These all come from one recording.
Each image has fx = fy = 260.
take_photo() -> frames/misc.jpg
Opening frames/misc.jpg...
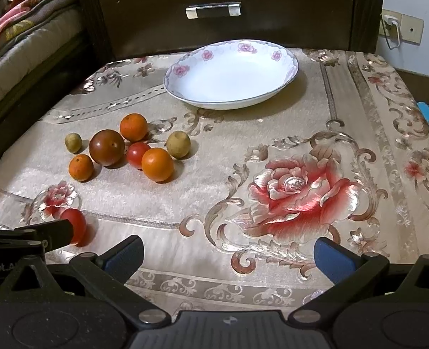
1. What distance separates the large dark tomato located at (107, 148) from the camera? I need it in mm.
271 mm from the camera.
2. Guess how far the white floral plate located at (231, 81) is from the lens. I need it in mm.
Maybe 354 mm.
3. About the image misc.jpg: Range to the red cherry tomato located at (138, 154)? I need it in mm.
About 266 mm from the camera.
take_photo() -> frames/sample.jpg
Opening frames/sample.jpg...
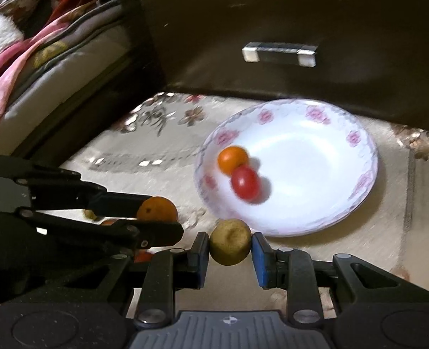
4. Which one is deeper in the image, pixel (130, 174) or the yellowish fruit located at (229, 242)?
It's pixel (130, 174).
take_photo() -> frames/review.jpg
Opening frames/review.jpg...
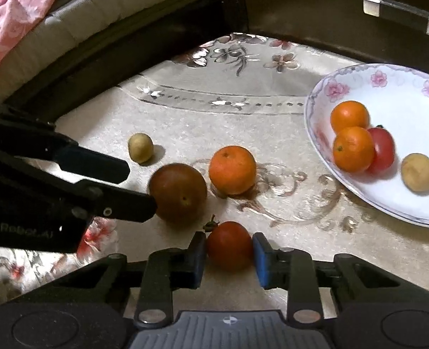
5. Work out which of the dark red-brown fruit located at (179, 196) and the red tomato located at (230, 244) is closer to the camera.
The red tomato sits closer.
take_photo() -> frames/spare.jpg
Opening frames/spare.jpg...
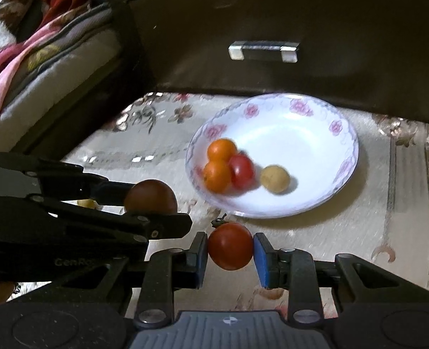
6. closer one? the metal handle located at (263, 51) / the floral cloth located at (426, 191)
It's the floral cloth.
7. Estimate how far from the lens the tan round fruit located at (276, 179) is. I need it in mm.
Its depth is about 239 mm.
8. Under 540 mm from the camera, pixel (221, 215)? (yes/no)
Yes.
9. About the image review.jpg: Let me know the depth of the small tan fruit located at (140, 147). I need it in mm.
Somewhere near 222 mm.
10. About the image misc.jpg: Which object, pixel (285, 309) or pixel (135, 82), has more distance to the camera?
Pixel (135, 82), it's more distant.
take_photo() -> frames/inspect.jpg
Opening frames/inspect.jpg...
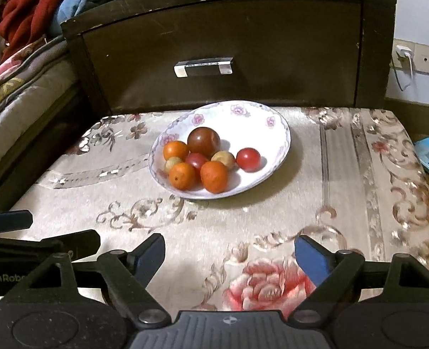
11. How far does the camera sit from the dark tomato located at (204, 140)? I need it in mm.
It's 322 mm away.
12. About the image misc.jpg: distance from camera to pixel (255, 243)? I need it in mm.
202 mm or so.
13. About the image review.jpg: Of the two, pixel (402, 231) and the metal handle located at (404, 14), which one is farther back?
Probably the metal handle located at (404, 14).
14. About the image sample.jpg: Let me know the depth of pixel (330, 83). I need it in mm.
That's 281 mm.
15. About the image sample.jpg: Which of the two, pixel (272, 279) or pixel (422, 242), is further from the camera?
That's pixel (422, 242).
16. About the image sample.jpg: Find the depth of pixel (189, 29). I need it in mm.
It's 335 mm away.
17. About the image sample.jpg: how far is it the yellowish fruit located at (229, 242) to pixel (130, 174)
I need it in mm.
My estimate is 240 mm.
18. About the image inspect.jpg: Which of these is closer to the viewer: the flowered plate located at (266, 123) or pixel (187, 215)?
It looks like pixel (187, 215) is nearer.
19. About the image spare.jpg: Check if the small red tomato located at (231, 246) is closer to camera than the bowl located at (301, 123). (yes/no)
Yes.
